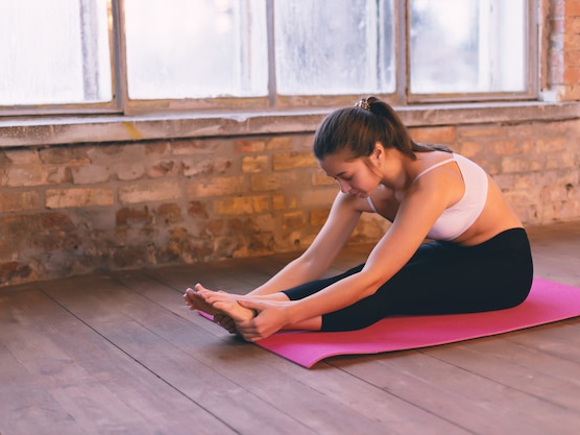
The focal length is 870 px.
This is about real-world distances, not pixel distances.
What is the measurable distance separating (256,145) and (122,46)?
35.4 inches

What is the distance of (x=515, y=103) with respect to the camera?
575 cm

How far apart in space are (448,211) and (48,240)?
7.01 ft

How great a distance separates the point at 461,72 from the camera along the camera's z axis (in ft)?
18.8

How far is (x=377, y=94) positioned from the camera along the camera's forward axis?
17.7ft

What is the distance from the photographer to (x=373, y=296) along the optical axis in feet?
10.3

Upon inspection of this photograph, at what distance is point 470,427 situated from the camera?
228 cm

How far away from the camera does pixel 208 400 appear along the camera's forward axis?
8.41ft

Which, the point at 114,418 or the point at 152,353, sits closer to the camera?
the point at 114,418

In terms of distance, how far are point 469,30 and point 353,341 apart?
3.29 metres

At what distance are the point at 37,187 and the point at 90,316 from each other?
96 centimetres

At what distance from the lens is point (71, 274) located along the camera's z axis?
4441mm

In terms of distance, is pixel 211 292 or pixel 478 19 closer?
pixel 211 292

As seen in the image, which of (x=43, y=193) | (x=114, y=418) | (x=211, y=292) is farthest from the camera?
(x=43, y=193)

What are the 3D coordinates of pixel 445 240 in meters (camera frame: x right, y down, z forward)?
(0.61, 0.09, 3.40)

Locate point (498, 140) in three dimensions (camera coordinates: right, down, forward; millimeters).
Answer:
(1343, -498, 5614)

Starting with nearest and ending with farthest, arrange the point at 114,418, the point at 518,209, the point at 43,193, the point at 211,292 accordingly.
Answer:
the point at 114,418 → the point at 211,292 → the point at 43,193 → the point at 518,209

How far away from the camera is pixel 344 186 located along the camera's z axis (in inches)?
120

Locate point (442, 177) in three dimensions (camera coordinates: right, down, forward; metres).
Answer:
(0.55, -0.14, 3.12)

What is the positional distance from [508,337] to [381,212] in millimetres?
696

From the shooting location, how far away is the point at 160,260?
4.65 m

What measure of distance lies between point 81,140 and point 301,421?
2413mm
